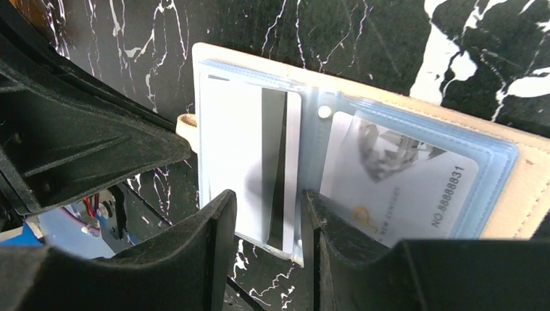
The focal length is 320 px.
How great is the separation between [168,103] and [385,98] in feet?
0.477

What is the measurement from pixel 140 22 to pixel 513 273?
222 mm

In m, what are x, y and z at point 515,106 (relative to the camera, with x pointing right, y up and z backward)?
(0.073, 0.015, -0.092)

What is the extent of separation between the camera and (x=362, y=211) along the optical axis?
0.127 metres

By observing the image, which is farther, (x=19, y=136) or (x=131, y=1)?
(x=131, y=1)

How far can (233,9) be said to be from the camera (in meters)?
0.149

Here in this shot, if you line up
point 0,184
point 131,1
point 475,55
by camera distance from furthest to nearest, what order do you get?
point 131,1 > point 0,184 > point 475,55

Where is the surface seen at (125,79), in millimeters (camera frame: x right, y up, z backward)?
(-111, 56, -234)

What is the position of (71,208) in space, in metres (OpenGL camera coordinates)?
(-0.284, -0.074, -0.442)

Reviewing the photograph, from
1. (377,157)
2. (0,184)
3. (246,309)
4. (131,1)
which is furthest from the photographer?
(246,309)

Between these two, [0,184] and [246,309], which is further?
[246,309]

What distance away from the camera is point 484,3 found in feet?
0.294

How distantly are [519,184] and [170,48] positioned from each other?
18.2 centimetres

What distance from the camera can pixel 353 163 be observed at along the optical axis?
125 millimetres

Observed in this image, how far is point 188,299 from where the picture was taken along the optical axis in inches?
2.90

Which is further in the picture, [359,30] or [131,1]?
[131,1]

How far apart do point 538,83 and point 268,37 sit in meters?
0.101

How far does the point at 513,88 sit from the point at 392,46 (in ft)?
0.130

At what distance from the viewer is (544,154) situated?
0.289ft

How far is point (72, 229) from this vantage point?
0.478 m

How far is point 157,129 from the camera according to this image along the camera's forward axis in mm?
171

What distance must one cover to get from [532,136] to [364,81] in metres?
0.056

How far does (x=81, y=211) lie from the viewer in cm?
41.1
